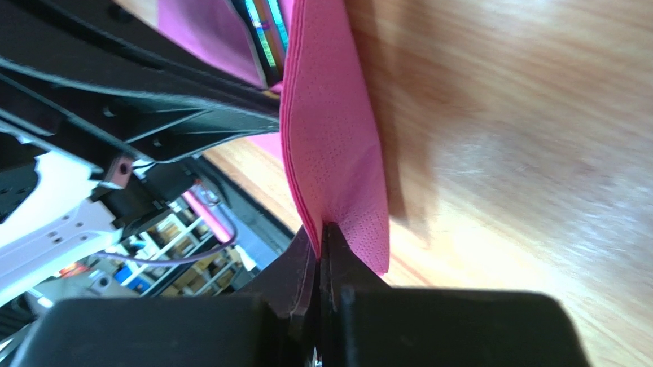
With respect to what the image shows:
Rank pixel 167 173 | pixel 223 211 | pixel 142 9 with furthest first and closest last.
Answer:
pixel 223 211, pixel 167 173, pixel 142 9

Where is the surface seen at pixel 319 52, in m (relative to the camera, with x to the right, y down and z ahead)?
(-0.002, -0.038, 0.105)

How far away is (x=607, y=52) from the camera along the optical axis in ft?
0.234

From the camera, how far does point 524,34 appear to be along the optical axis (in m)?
0.080

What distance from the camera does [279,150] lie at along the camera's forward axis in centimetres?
24.9

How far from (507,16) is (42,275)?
1.741ft

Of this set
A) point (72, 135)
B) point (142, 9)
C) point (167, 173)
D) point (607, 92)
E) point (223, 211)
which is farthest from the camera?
point (223, 211)

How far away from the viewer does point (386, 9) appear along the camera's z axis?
10.2 cm

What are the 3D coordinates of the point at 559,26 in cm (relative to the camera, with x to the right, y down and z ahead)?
(4.7, -3.2, 7.4)

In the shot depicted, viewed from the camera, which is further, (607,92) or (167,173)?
(167,173)

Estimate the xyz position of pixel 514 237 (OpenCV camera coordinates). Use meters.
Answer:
(0.066, 0.019, 0.129)

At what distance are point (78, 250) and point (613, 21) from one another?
0.532 m

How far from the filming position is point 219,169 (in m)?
0.477

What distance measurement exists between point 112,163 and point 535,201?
186 millimetres

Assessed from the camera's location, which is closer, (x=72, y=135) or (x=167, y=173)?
(x=72, y=135)

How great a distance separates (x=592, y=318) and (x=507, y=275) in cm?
3.0

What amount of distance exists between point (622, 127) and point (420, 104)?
0.175 ft

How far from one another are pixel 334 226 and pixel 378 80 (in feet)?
0.173

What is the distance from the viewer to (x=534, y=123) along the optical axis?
93mm

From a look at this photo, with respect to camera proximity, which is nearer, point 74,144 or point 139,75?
point 139,75

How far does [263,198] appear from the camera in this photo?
0.390 metres

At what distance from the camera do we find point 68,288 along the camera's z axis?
0.868 meters

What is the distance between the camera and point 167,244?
14.205ft
